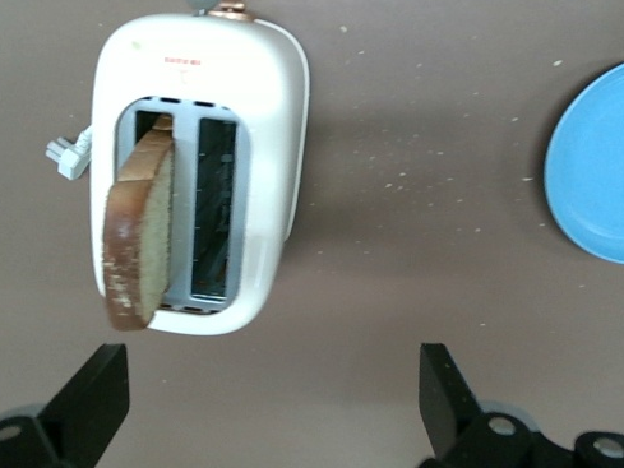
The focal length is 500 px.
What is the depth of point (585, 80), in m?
0.448
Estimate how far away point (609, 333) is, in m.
0.512
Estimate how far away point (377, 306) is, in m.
0.518
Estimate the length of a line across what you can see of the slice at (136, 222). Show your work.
True size ≈ 11.2 cm
Opposite edges: (133, 330), (140, 140)
Size in pixels = √((140 - 133)² + (330 - 140)²) = 190 px
